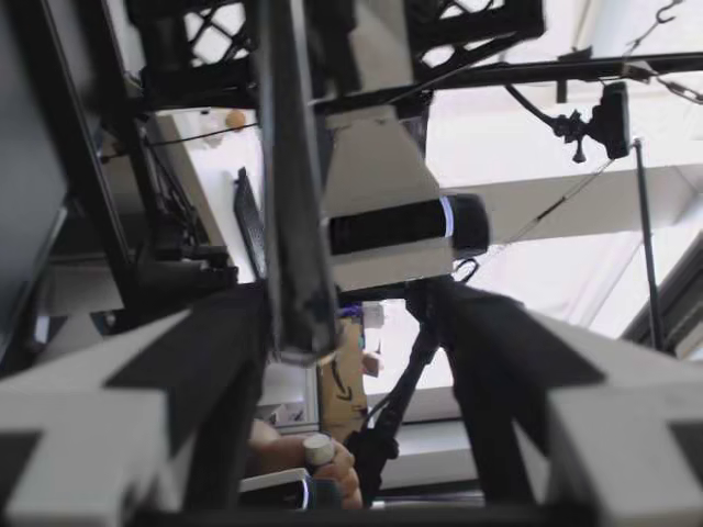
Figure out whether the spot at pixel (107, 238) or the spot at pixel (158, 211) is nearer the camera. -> the spot at pixel (107, 238)
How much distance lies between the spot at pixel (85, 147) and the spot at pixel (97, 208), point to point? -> ~6.5 cm
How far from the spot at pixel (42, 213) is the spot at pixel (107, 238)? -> ~13.8 cm
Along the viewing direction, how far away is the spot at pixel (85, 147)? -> ~67.0 cm
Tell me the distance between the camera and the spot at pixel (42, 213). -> ~59.3 cm
